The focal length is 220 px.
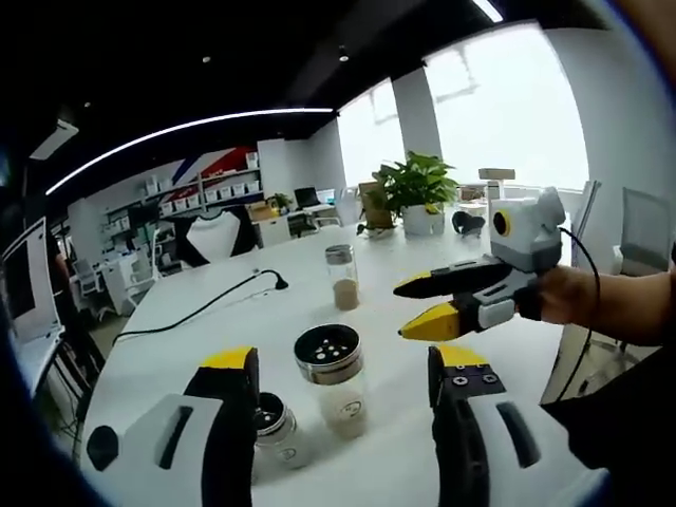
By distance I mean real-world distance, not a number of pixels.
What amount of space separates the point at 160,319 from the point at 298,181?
5.178 m

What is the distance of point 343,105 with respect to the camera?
11.665ft

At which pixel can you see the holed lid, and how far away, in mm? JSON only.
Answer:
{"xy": [330, 354], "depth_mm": 148}

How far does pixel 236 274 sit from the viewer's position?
2.483 feet

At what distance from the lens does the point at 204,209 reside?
13.494ft

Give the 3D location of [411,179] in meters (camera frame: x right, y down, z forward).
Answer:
(0.277, -0.305, 0.867)

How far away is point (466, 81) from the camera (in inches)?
65.57

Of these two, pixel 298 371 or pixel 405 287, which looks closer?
pixel 405 287

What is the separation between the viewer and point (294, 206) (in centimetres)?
334.2

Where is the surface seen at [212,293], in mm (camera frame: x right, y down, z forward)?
(-412, 128, 597)

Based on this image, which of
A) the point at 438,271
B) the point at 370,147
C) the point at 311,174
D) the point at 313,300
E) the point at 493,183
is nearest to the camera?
the point at 438,271

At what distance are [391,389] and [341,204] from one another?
1.676 metres

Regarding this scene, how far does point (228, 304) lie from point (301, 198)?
3019mm

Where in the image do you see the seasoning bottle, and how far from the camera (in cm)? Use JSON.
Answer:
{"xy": [332, 378], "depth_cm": 14.2}

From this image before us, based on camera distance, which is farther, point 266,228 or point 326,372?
point 266,228

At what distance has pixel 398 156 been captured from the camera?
3023 mm

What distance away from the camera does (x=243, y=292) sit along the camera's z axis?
22.87 inches

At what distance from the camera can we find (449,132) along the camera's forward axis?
7.085 ft

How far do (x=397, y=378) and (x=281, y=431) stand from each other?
0.565 feet
